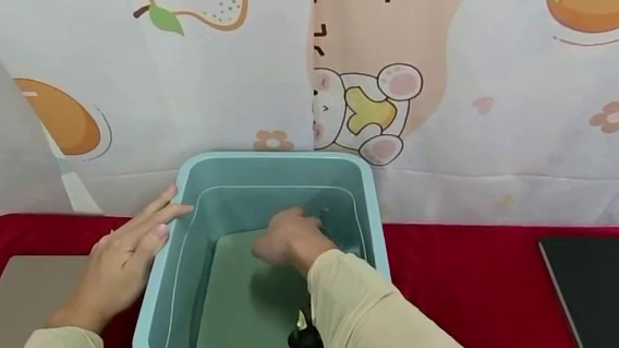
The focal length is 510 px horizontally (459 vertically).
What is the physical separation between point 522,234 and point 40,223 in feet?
2.361

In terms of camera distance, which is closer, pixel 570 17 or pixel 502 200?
pixel 570 17

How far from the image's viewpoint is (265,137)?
62.8 cm

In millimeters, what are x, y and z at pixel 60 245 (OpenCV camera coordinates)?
(-375, 119, 735)

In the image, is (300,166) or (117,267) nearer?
(117,267)

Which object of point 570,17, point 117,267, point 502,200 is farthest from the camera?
point 502,200

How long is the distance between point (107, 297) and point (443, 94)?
44.0 centimetres

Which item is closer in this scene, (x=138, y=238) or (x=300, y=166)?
(x=138, y=238)

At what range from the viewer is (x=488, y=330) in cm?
62.0

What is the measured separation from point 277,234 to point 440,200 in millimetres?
318

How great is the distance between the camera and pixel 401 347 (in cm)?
35.7

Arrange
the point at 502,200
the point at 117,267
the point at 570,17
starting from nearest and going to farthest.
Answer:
1. the point at 117,267
2. the point at 570,17
3. the point at 502,200

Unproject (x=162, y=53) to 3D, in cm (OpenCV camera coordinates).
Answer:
(-16.3, -14.7, 56.2)

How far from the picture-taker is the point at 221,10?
0.521m

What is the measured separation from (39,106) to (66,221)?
0.252 m

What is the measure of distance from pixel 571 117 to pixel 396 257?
0.290 m

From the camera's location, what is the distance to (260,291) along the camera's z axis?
1.985 feet

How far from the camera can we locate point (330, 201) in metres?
0.661

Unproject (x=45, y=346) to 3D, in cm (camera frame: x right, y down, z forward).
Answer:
(-23.2, 16.9, 42.0)

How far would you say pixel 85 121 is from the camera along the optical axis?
0.618 meters

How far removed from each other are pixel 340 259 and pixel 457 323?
0.962ft

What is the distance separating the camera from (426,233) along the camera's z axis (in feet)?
2.451

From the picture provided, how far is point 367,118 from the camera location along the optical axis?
24.82 inches
